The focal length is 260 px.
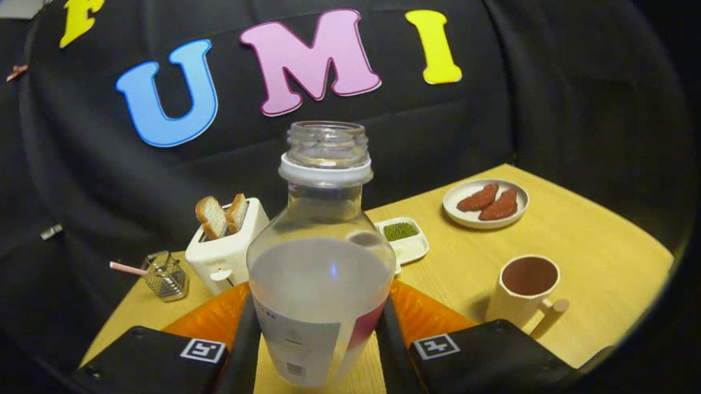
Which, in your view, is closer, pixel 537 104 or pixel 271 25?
pixel 271 25

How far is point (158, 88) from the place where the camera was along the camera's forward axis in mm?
517

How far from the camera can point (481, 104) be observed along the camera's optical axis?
845mm

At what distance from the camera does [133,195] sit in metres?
0.58

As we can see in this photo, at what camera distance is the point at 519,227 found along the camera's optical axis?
0.48 metres

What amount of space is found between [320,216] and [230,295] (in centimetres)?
7.0

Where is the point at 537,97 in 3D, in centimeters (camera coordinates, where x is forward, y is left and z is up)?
(79.8, -79.5, 43.3)

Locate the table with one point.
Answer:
[601,235]

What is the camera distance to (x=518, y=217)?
0.48 meters

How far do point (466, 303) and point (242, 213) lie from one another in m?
0.42

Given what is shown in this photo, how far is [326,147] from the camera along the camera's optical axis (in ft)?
0.28

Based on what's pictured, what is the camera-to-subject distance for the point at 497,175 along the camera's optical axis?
720mm

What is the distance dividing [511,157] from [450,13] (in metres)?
0.73

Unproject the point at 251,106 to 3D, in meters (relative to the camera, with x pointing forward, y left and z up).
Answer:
(0.620, 0.262, 0.275)

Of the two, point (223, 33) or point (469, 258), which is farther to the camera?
point (223, 33)

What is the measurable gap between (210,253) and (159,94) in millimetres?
556

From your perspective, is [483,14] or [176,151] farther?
[483,14]

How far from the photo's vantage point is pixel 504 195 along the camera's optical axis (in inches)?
22.11
